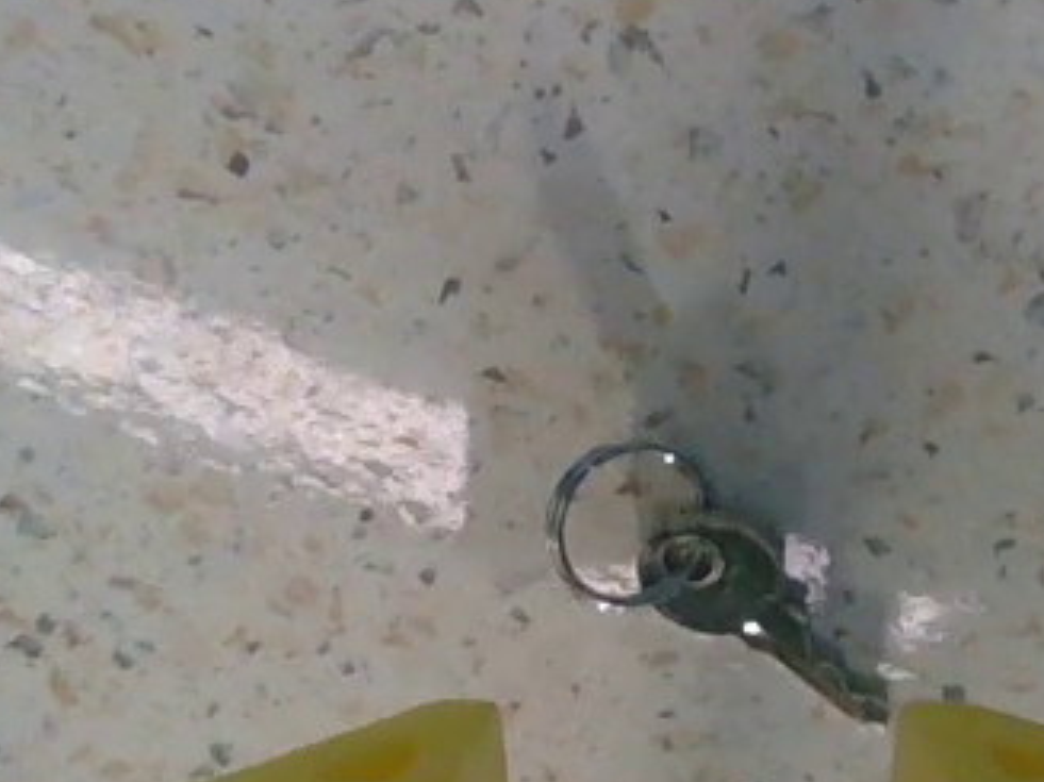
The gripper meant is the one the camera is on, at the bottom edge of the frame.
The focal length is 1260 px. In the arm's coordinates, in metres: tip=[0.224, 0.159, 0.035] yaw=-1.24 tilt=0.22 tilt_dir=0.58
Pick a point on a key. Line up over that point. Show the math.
Key: at (739, 582)
Where the gripper would land: (710, 601)
Error right in the image ≈ 0.002 m
Error up in the image ≈ 0.002 m
Image right, in the arm's axes = (cos(yaw), sin(yaw)) = (cos(-1.24), sin(-1.24)) = (0.325, -0.946)
Image up, in the arm's axes = (-sin(yaw), cos(yaw)) = (0.946, 0.325)
Move = error right × image right + error up × image up = 0.002 × (0.325, -0.946) + 0.002 × (0.946, 0.325) = (0.003, -0.001) m
Goal = tip + move = (0.224, 0.159) + (0.003, -0.001) = (0.227, 0.158) m
Length of the move = √(0.003² + (-0.001)²) = 0.003 m
Lined up already (within 0.02 m)? 0.003 < 0.02, so yes
